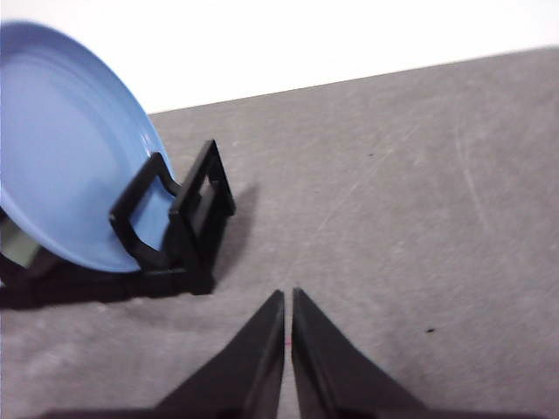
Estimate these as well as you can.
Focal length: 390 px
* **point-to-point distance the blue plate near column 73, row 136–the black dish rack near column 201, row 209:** 11.8 cm.
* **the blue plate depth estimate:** 32.4 cm.
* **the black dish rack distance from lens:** 33.7 cm.
